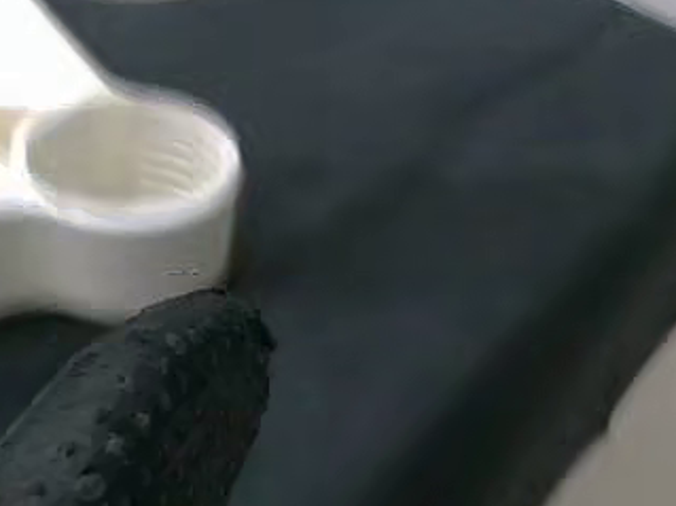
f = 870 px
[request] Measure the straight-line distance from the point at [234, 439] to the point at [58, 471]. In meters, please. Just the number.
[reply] 0.030
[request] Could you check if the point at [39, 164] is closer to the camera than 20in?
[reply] Yes
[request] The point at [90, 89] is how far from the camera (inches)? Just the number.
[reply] 10.6
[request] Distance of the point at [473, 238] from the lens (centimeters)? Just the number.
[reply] 30.1
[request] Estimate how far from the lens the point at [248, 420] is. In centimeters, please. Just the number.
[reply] 9.9
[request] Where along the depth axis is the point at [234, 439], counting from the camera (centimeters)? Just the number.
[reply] 9.4
